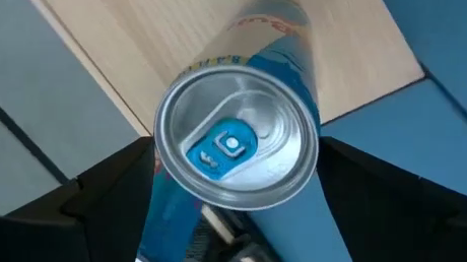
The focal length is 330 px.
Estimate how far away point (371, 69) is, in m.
0.207
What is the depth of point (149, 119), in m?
0.273
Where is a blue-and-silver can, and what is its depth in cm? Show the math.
Pixel: (237, 122)
Edge pixels: (156, 114), (314, 96)
Span in pixels = sqrt((314 - 156)**2 + (114 - 96)**2) = 159 px
Actual span ~ 4.9 cm
Depth = focal length * actual span / span in pixels = 330 * 4.9 / 159 = 10.2 cm
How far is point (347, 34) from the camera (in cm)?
20.3
